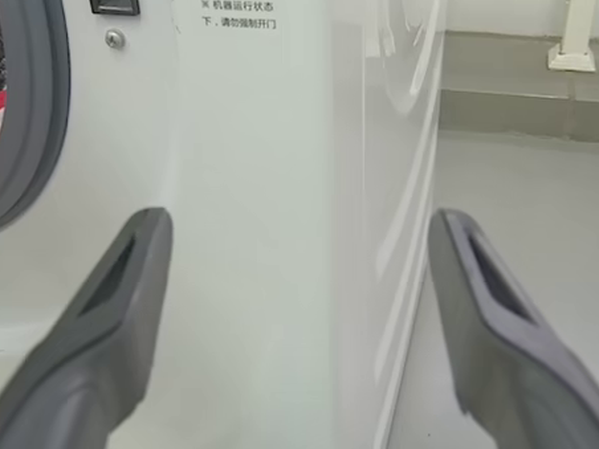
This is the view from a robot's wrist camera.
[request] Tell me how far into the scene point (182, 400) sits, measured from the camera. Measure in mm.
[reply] Around 380 millimetres.
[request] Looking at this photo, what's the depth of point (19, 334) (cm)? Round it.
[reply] 41 centimetres from the camera.
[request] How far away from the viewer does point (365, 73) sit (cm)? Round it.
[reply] The depth is 27 centimetres.
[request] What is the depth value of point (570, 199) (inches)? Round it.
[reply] Around 35 inches.
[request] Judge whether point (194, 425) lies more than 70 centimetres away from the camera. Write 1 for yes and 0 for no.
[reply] 0
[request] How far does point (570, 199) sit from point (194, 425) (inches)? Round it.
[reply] Around 26 inches.
